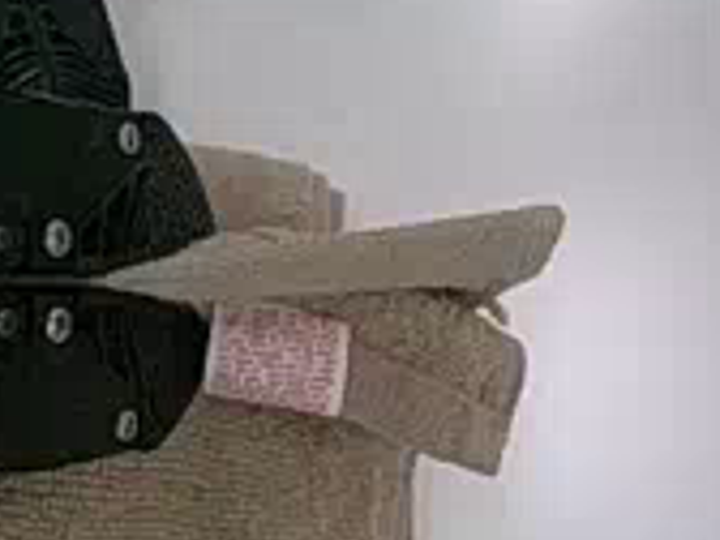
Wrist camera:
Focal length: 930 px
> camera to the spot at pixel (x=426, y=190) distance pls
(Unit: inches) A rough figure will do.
16
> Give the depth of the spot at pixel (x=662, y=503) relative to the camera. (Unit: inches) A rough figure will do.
14
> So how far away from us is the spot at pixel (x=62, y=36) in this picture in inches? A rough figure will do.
11
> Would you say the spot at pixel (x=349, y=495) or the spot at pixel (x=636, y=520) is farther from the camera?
spot at pixel (x=636, y=520)
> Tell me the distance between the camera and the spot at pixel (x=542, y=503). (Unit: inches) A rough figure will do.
13
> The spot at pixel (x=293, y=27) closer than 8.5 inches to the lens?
nope
